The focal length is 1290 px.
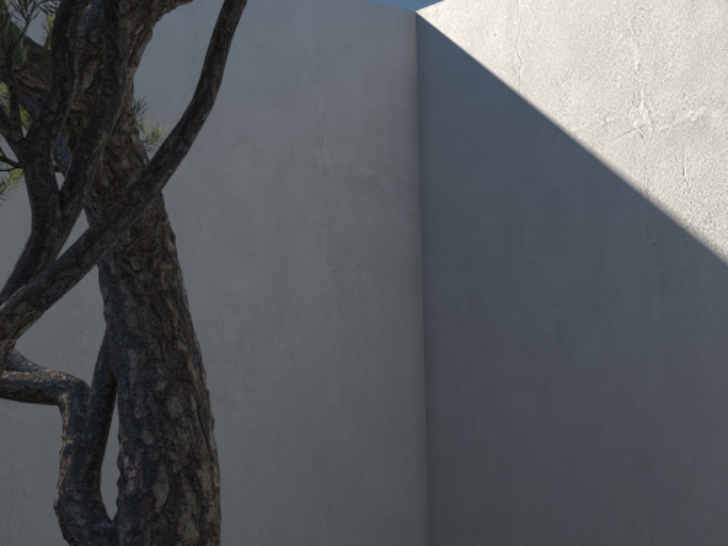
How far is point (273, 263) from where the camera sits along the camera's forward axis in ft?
18.1

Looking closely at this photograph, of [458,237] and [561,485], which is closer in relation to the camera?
[561,485]

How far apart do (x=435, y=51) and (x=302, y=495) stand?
2155 millimetres

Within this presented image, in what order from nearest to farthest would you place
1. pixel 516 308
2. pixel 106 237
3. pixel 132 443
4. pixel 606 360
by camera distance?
pixel 106 237, pixel 132 443, pixel 606 360, pixel 516 308

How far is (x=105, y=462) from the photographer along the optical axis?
4906 millimetres

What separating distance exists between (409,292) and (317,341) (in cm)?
59

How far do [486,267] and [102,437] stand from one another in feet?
13.2

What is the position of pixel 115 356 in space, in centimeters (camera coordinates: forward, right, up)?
(181, -35, -12)

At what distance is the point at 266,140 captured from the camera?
555 cm

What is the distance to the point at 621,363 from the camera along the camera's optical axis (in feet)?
16.8

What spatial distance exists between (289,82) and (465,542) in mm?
2191

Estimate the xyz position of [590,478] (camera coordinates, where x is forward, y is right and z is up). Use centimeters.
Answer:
(520, 92, -84)

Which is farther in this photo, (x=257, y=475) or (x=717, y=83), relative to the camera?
(x=257, y=475)

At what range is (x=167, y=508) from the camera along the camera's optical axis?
168 centimetres

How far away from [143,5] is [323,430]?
13.2 ft

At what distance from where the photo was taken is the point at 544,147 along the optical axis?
5.51m

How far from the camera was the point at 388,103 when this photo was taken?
6026 millimetres

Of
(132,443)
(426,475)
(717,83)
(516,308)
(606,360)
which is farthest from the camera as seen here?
(426,475)

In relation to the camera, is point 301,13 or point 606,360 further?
point 301,13

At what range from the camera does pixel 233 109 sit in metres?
5.46

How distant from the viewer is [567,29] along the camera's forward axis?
17.9 feet

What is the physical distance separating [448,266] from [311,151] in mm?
826

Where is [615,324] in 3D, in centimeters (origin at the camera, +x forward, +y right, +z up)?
(516, 101, -21)
